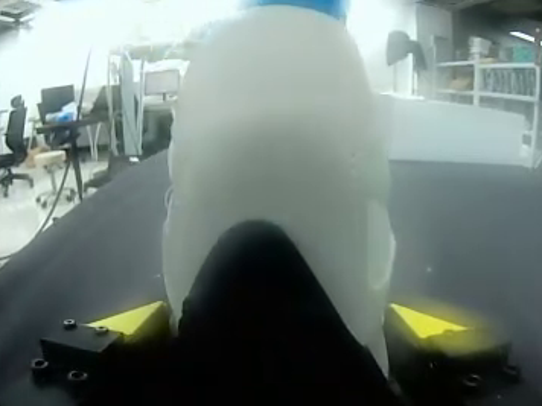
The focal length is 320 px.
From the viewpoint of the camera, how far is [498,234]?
211 mm

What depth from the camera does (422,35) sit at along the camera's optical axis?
4232mm

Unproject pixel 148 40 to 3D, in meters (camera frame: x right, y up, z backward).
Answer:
(-0.747, 0.976, -1.662)

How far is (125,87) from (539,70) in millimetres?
3773

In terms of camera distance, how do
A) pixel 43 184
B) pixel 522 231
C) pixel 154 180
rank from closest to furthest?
1. pixel 522 231
2. pixel 154 180
3. pixel 43 184

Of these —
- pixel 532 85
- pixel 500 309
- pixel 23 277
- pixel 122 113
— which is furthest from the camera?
pixel 532 85

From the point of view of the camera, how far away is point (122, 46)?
5.500 feet

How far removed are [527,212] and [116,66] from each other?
7.272 feet

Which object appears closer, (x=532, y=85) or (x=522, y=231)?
(x=522, y=231)

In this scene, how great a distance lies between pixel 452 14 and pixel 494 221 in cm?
551.7

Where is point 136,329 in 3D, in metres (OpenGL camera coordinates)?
(-0.038, -0.036, -0.080)

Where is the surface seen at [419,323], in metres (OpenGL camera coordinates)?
(0.046, -0.038, -0.087)

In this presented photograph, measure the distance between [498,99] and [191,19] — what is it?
354.4cm

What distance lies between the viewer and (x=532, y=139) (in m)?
2.535

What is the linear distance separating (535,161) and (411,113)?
3350mm

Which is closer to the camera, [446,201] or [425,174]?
[446,201]

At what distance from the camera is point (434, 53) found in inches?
168.61

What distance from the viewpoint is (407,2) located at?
406.0 cm

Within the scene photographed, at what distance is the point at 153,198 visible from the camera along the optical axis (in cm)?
30.6

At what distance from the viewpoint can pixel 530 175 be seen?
39.6 cm

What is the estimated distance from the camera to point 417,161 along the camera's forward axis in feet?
1.505

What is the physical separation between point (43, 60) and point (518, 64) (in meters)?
6.458

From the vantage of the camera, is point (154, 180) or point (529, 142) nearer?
point (154, 180)
